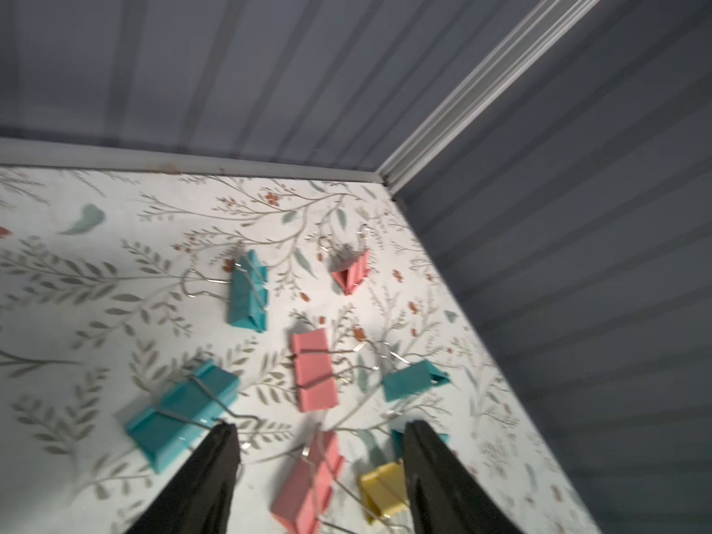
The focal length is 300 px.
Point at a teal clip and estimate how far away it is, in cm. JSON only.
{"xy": [247, 316], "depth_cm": 19.4}
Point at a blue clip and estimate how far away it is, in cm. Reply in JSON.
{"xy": [161, 434], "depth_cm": 13.8}
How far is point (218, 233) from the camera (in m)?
0.23
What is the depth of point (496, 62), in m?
0.40
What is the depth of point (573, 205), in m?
0.39
